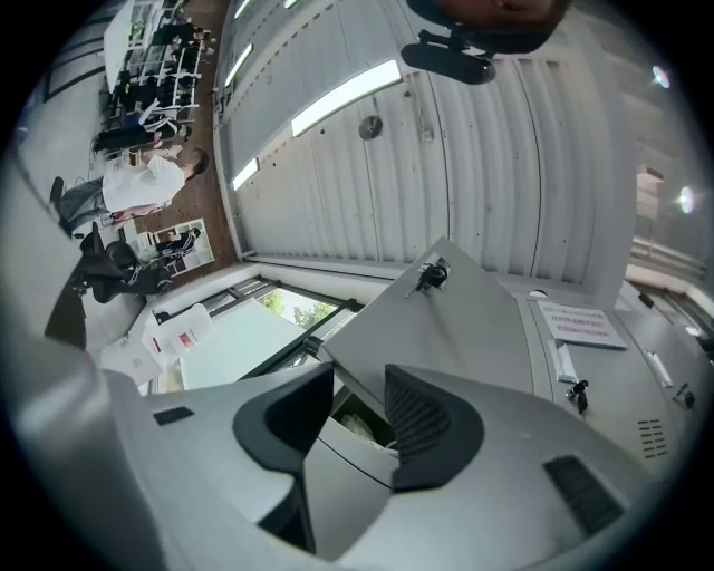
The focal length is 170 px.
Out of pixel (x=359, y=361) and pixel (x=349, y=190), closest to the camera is pixel (x=359, y=361).
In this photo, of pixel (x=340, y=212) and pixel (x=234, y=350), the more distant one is pixel (x=340, y=212).
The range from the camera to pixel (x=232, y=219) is 341cm.
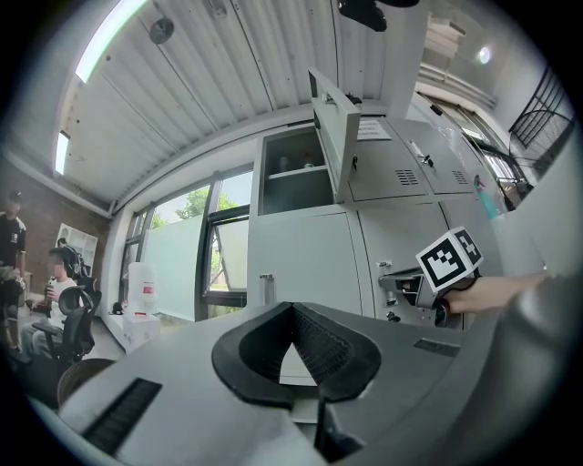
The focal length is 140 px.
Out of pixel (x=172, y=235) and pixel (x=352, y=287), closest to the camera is pixel (x=352, y=287).
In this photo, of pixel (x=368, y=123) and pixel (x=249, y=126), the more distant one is pixel (x=249, y=126).
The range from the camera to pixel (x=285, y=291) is 33cm.
